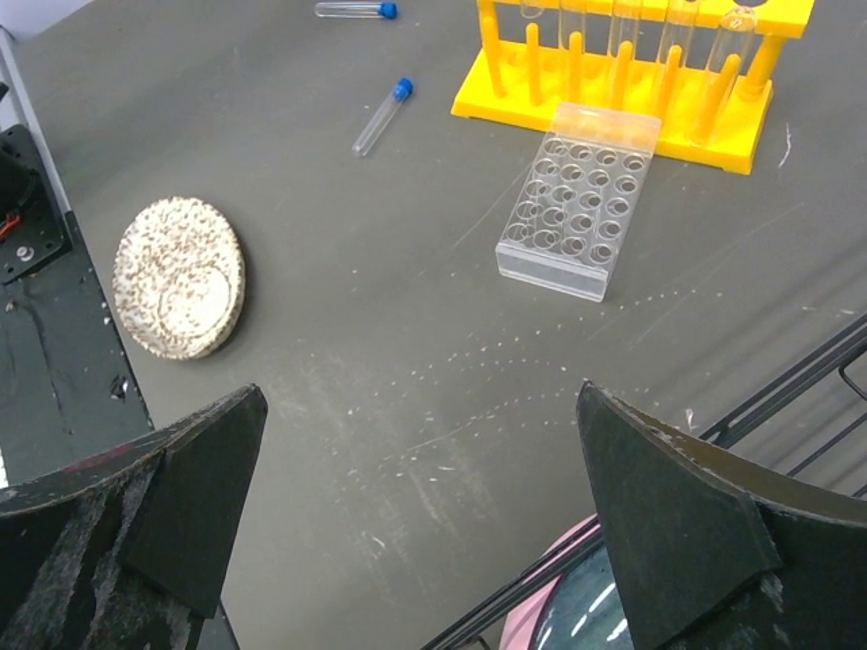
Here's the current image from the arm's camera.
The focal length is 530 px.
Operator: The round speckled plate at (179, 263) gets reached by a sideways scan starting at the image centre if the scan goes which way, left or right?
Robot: Left.
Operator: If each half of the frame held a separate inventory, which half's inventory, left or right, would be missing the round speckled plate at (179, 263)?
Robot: Right.
